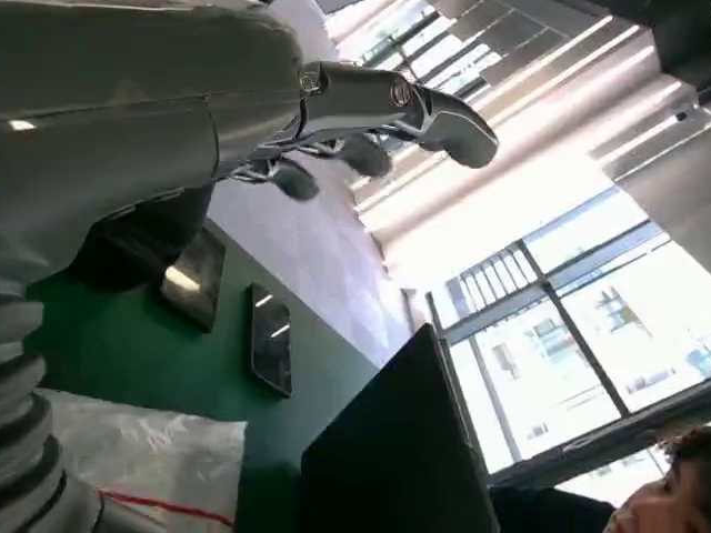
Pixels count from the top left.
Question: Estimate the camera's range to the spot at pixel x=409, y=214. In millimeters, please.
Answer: 2936 mm.

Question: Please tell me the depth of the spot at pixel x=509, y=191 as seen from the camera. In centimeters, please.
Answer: 274.3 cm.

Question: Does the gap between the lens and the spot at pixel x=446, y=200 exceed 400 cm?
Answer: No.

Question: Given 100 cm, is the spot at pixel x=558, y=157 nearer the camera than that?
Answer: No.

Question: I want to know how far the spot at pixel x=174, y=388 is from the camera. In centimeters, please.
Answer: 44.9 cm.

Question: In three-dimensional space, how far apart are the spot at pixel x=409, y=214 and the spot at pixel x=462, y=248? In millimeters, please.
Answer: 386 mm.

